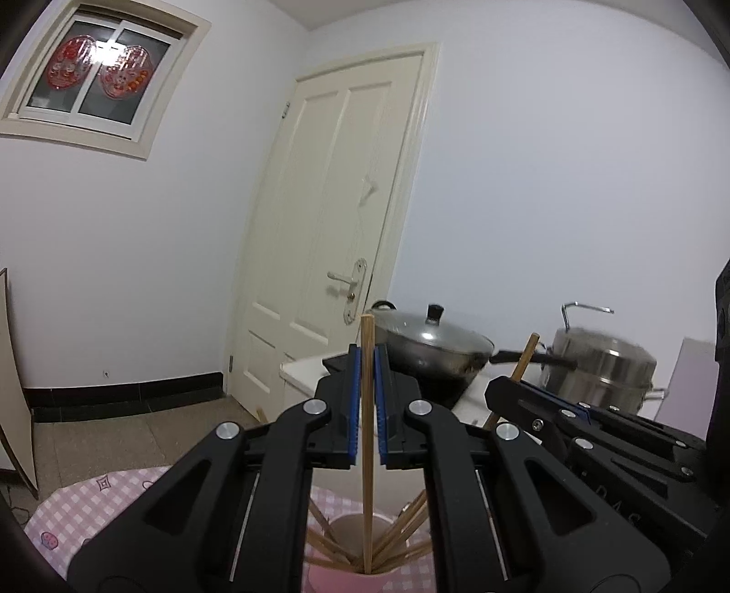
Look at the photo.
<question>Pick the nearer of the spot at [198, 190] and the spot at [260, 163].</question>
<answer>spot at [198, 190]</answer>
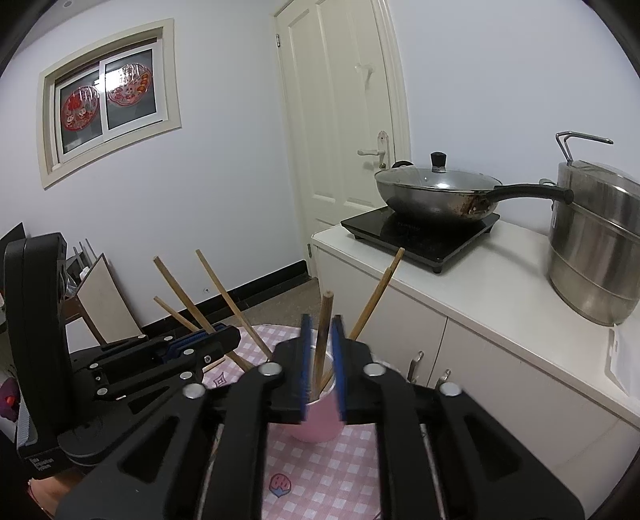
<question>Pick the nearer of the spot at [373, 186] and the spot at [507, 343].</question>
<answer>spot at [507, 343]</answer>
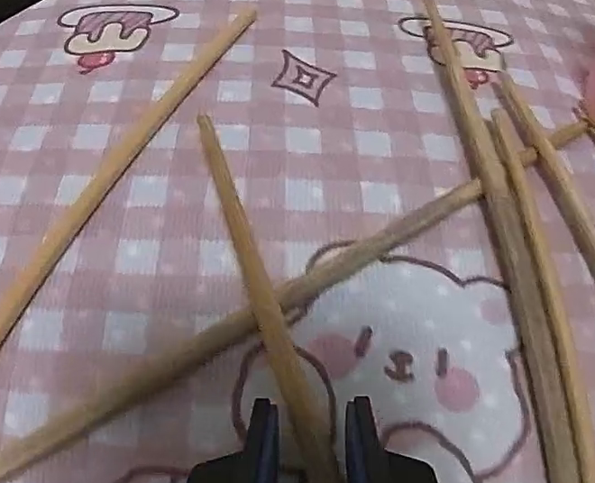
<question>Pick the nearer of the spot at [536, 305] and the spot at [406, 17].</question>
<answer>spot at [536, 305]</answer>
